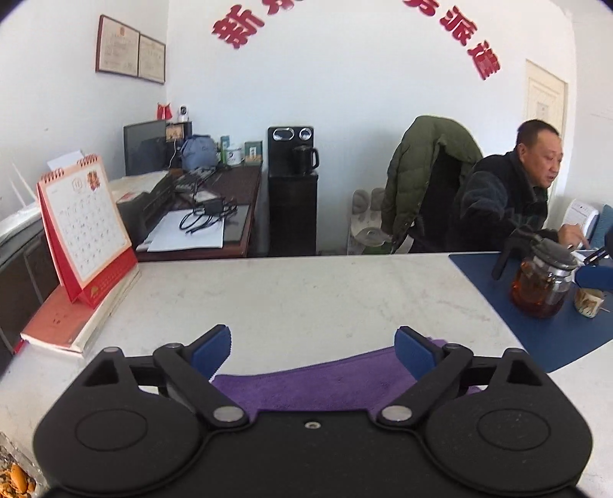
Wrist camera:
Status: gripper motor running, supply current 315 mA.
Depth check: which is nearer the camera, the folded purple towel @ [345, 383] or the spot at pixel [374, 246]?
Answer:
the folded purple towel @ [345, 383]
What depth would a depth sensor at the camera report for the spot at pixel [199, 256] (millimeters)?
Answer:
about 669 mm
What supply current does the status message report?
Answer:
315 mA
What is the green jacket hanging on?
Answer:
The back of a chair
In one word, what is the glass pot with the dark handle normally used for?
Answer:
Brewing
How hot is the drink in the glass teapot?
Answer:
Can't tell from the photo
